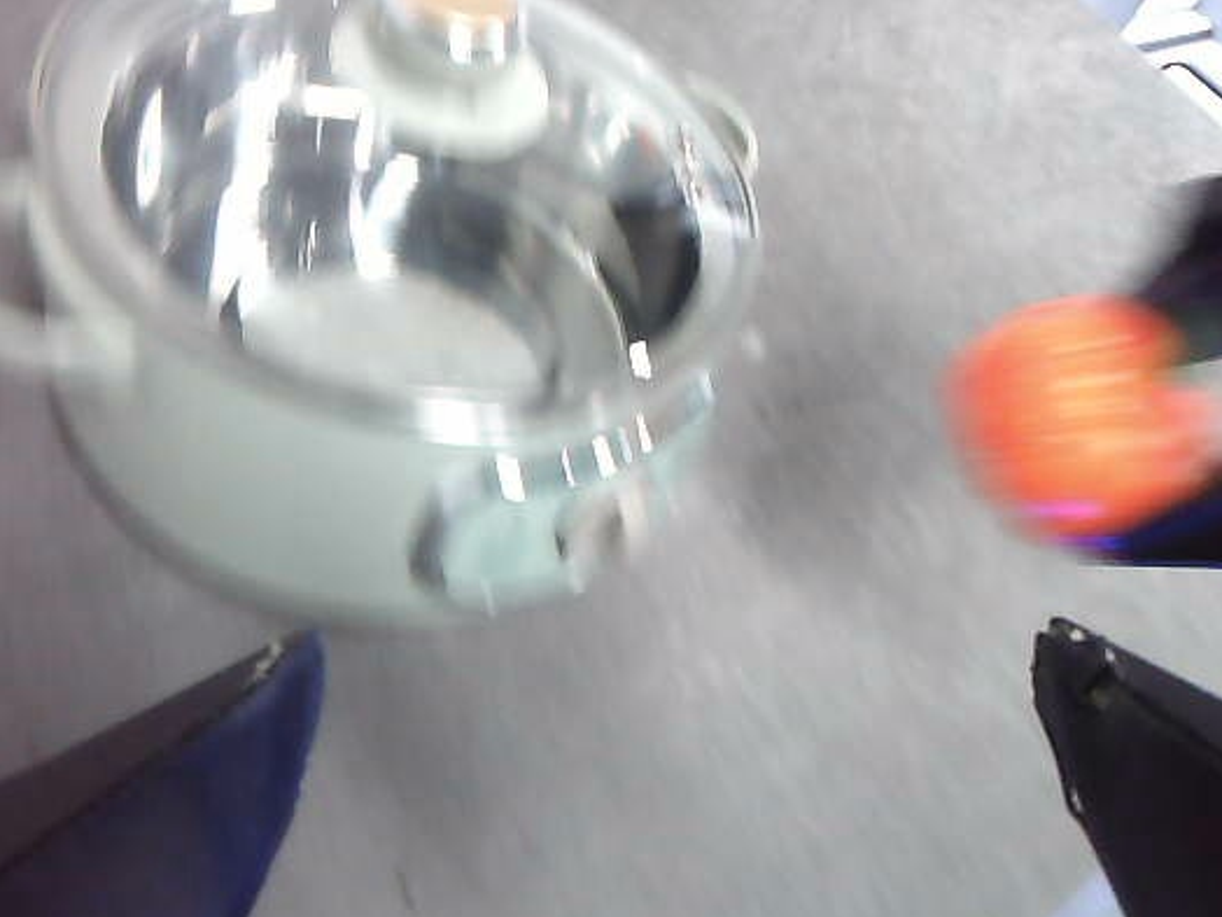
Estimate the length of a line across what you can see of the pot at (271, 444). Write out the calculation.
Real size ~ 23.7 cm
Edges: (35, 70), (672, 471)
Apparent size = sqrt((672 - 35)**2 + (471 - 70)**2) = 753 px
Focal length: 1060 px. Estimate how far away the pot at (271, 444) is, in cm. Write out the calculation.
Distance from the camera = focal length * real size / apparent size = 1060 * 23.7 / 753 = 33.4 cm
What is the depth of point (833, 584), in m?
0.49
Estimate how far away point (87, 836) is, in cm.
8.6
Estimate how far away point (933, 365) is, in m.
0.61
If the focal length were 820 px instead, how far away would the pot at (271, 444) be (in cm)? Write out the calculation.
Distance from the camera = focal length * real size / apparent size = 820 * 23.7 / 753 = 25.8 cm
